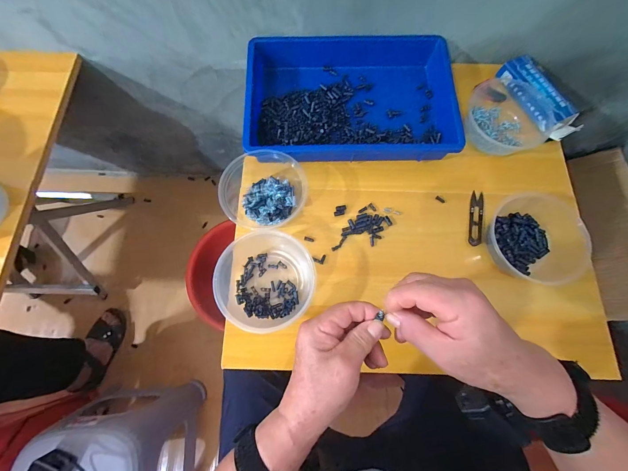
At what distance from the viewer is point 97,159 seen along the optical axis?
41.08 inches

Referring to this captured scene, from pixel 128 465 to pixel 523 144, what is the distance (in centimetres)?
99.7

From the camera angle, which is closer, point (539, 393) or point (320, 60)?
point (539, 393)

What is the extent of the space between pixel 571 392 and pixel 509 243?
0.279 metres

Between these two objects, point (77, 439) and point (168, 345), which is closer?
point (77, 439)

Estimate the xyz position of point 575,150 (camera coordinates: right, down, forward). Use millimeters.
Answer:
(731, -238, 781)

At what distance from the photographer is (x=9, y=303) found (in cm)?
95.2

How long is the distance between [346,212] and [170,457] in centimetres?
93.4

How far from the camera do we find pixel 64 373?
75.5cm

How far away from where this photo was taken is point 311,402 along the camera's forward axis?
9.25 inches

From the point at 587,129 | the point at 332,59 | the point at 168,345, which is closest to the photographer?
the point at 332,59

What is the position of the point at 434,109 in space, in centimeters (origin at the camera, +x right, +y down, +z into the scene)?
(22.7, -23.8, 52.6)

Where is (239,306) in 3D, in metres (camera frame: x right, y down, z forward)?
(-0.114, 0.110, 0.430)

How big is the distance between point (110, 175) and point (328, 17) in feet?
3.460

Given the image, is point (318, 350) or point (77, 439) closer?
point (318, 350)

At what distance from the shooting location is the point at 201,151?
927 mm

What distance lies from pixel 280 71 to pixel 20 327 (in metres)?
1.180

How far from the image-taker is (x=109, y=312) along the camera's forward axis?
910mm

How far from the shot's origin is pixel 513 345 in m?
0.223

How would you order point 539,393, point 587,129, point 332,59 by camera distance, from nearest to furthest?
point 539,393
point 332,59
point 587,129

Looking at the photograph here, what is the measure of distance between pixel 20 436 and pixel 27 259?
611 mm

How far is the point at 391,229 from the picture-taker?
47.7 centimetres

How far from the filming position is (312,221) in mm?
484
